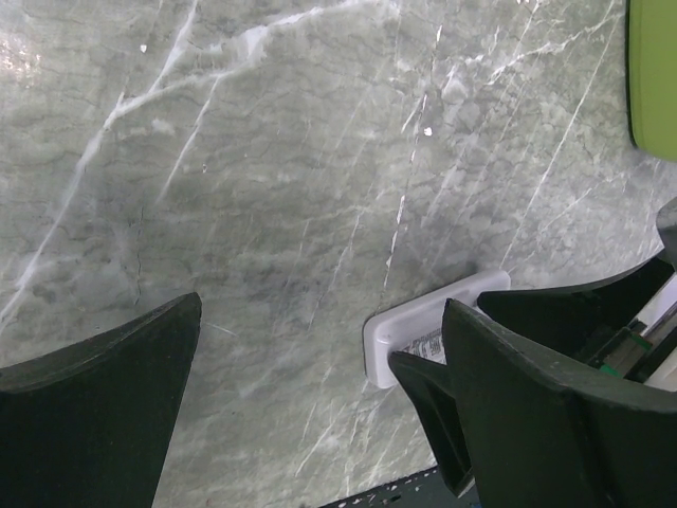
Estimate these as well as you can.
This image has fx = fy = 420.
Is point [337, 345] nearer the camera than point [512, 377] is? Return JSON. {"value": false}
how far away is point [404, 129] from the camera in this shot
Report lengths in inches. Roughly is fine. Return JSON. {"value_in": 10}
Point [151, 161] further away than point [538, 432]? Return JSON. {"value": true}
Looking at this photo, is point [38, 423] or point [110, 300] farther from where the picture was taken? Return JSON. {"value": "point [110, 300]"}
I'm wondering how far point [404, 129] is from point [337, 345]. Report lengths in inches. Roughly is fine. Return JSON. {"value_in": 5}
distance point [151, 161] and point [38, 423]
Report lengths in inches. Roughly is fine. Return JSON. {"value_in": 5}
Checking: how far is point [512, 377] from point [110, 300], in inches? Roughly is fine. Return JSON. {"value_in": 6}
